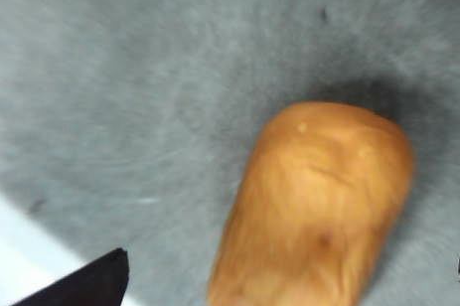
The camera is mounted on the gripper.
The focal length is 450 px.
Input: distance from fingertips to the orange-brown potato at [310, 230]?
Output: 1.4 cm
